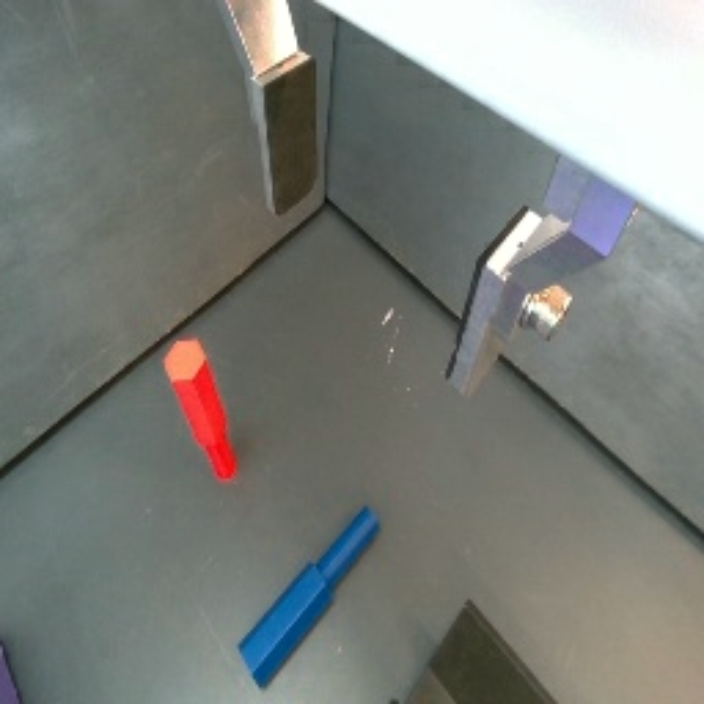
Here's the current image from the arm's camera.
the surface at (350,56) depth (from camera):
42.6 cm
the dark floor at pixel (122,463) depth from viewpoint:
31.3 cm
depth to the red peg at pixel (204,408):
24.5 cm
closer: the surface at (345,64) or the surface at (130,342):
the surface at (130,342)
the surface at (221,204) camera distance:
37.7 cm
the surface at (369,23) camera distance:
7.9 cm
the surface at (72,45) depth from viewpoint:
30.8 cm
